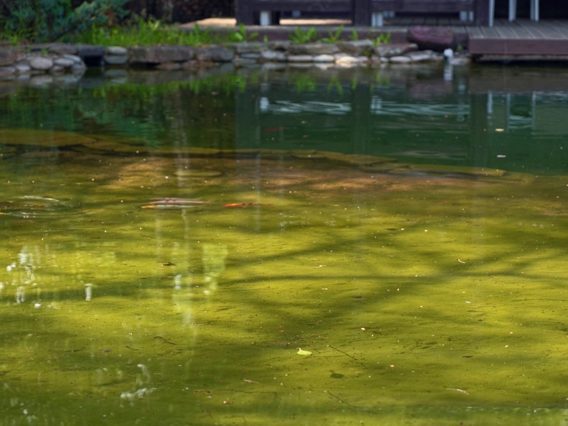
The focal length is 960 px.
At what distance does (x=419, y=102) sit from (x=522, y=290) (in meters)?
6.57

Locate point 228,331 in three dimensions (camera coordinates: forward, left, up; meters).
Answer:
(3.63, 0.21, -0.45)

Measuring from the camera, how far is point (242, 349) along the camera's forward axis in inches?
135

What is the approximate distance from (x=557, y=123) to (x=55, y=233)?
5414mm

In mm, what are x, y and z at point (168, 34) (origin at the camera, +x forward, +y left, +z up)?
(15528, 1867, 2894)

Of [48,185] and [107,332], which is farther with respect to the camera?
[48,185]

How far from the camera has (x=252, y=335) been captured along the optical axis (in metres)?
3.59

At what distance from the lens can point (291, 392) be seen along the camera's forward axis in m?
3.06

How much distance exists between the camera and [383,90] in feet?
38.0

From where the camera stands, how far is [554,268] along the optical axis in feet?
14.6

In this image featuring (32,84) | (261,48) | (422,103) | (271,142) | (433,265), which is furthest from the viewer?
(261,48)

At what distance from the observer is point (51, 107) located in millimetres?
10297

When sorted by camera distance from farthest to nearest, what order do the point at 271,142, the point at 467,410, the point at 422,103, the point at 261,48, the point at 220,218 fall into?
the point at 261,48, the point at 422,103, the point at 271,142, the point at 220,218, the point at 467,410

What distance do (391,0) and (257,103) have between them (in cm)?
641

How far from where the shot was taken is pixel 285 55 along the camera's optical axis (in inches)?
609

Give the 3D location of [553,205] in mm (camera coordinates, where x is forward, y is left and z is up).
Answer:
(5748, -1614, 48)

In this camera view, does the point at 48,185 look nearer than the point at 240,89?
Yes

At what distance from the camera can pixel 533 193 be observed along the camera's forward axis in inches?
240

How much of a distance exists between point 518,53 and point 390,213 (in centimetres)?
915

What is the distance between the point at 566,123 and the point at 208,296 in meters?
5.82

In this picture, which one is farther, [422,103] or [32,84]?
[32,84]

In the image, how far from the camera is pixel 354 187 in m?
6.32

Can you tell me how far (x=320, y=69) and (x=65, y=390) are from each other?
1173 centimetres
